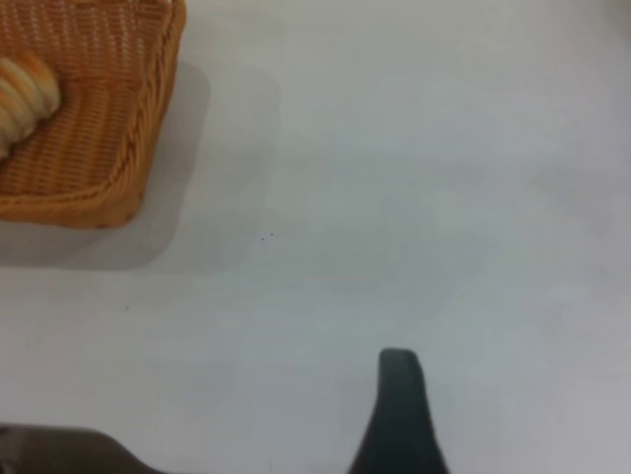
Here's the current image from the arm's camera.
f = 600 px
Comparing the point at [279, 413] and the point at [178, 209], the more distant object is the point at [178, 209].
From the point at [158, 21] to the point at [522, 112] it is 0.310 m.
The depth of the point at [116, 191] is 0.368 m.
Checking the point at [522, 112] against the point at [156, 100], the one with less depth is the point at [156, 100].
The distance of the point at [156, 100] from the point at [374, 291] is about 0.206 m.
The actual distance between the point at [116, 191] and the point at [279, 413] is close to 0.182 m.
